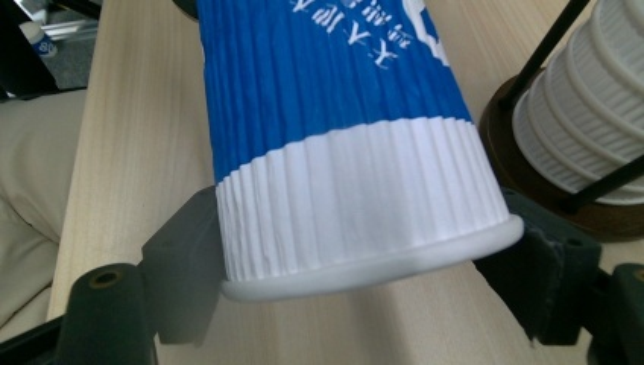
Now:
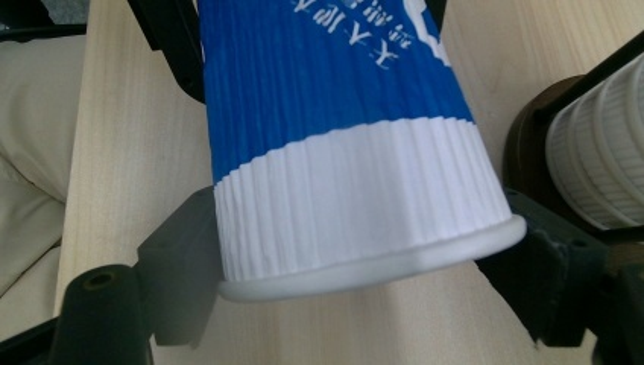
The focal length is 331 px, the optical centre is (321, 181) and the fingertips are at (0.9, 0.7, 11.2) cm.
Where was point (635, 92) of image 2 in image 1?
[573, 65]
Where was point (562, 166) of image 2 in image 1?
[530, 142]
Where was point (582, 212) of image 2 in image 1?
[555, 179]
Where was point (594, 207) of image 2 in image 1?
[566, 173]
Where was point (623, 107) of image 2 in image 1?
[568, 80]
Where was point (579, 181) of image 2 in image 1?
[547, 151]
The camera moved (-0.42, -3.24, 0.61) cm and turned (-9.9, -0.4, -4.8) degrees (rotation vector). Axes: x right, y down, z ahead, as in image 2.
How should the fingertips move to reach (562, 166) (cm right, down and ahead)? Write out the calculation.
In image 1: (530, 142)
Lens distortion: small
Without the rotation = (530, 142) rotated by (9.9, 0.4, 4.8) degrees = (545, 101)
Parallax in y = 101 - 166 = -65 px
Pixels from centre = 101 - 181 = -80 px
Depth = (focal length * move down - pixels from centre * move ahead) / parallax = (331 * (-3.24) - (-80) * 0.61) / (-65) = (-1072.44 - (-48.8)) / (-65) = -1023.64 / (-65) = 15.7 cm
Right of the camera ~ 11.6 cm
Down from the camera ~ -0.7 cm
Offset = (right, down, depth) - fingertips = (11.6, -0.7, 15.7) - (0.9, 0.7, 11.2) = (10.7, -1.4, 4.5) cm
Between the fingers? no
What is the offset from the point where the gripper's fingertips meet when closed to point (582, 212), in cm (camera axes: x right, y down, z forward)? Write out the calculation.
In image 1: (555, 179)
Lens distortion: small
Without the rotation = (555, 179) rotated by (9.9, 0.4, 4.8) degrees = (563, 141)
Parallax in y = 141 - 212 = -71 px
Pixels from centre = 141 - 181 = -40 px
Depth = (focal length * move down - pixels from centre * move ahead) / parallax = (331 * (-3.24) - (-40) * 0.61) / (-71) = (-1072.44 - (-24.4)) / (-71) = -1048.04 / (-71) = 14.8 cm
Right of the camera = (x - centre x) * depth / focal length = (582 - 321) * 14.8 / 331 = 11.7 cm
Down from the camera = (y - centre y) * depth / focal length = (212 - 181) * 14.8 / 331 = 1.4 cm
Offset = (right, down, depth) - fingertips = (11.7, 1.4, 14.8) - (0.9, 0.7, 11.2) = (10.8, 0.7, 3.6) cm
Between the fingers? no
